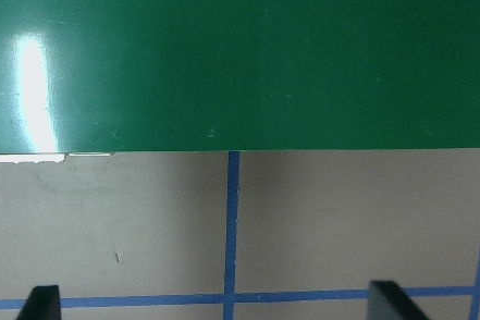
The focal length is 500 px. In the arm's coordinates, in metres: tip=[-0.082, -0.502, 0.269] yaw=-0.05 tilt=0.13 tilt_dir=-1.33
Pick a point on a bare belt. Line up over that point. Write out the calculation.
Bare belt: pixel (233, 36)
Going straight down, the gripper lands at: (177, 131)
Offset right in the picture ≈ 0.039 m
Offset up in the picture ≈ 0.065 m
Picture right, in the arm's axes = (cos(yaw), sin(yaw)) = (cos(-0.05), sin(-0.05)) = (0.999, -0.050)
Picture up, in the arm's axes = (-sin(yaw), cos(yaw)) = (0.050, 0.999)
Move = offset right × picture right + offset up × picture up = 0.039 × (0.999, -0.050) + 0.065 × (0.050, 0.999) = (0.042, 0.063) m
Goal = tip + move = (-0.082, -0.502) + (0.042, 0.063) = (-0.040, -0.439) m
Distance to move = √(0.042² + 0.063²) = 0.076 m
Lined up already (within 0.02 m)? 0.076 ≥ 0.02, so no
